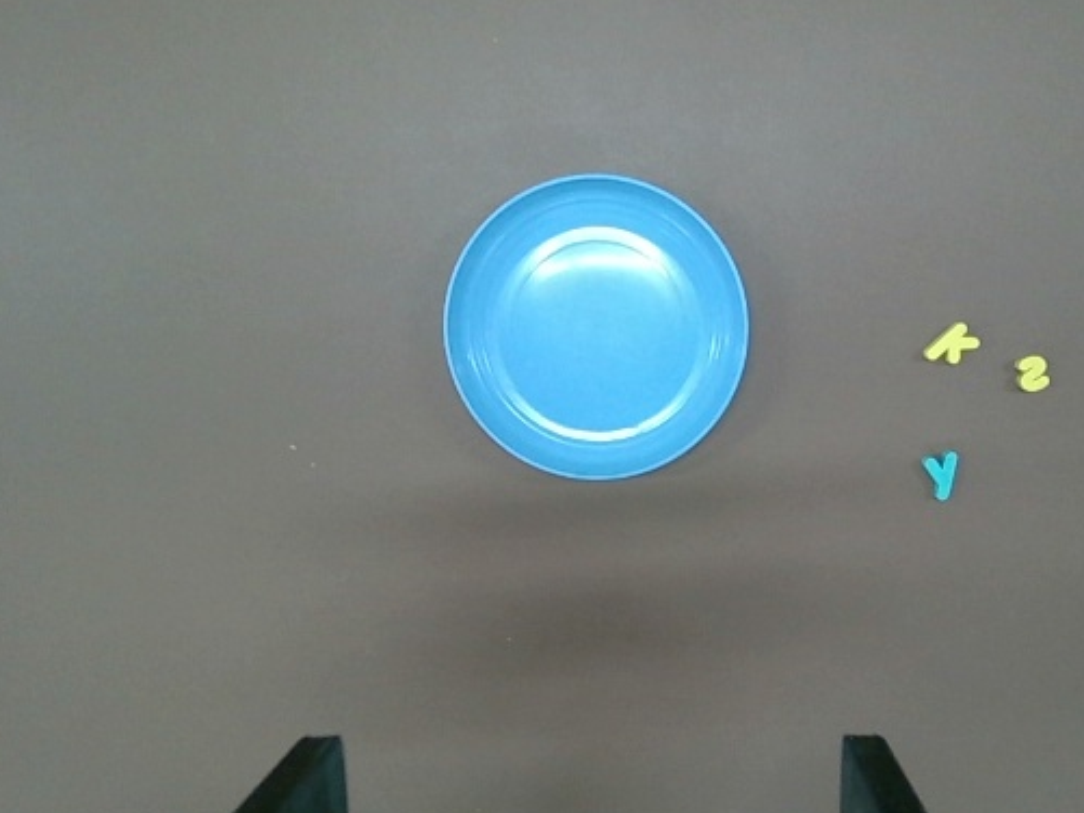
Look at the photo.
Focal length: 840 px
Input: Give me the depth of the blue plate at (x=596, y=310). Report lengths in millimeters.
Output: Roughly 561 mm.
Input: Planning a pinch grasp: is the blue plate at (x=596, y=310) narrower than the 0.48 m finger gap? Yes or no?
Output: yes
